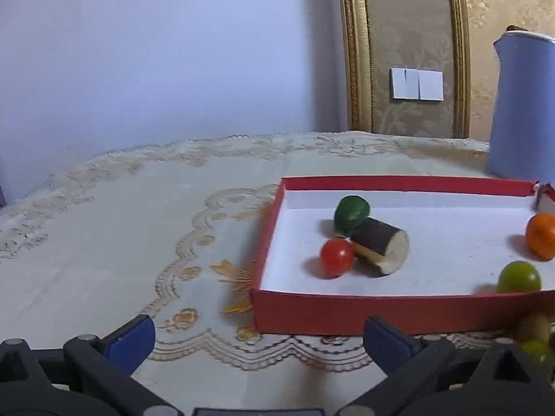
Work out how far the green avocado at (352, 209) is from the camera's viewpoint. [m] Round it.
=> 0.28 m
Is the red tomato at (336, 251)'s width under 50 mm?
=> Yes
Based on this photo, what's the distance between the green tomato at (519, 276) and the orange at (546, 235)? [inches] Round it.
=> 4 in
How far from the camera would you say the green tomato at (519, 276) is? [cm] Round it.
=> 17 cm
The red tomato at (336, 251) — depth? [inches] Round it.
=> 9 in
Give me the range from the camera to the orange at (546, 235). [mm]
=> 217 mm
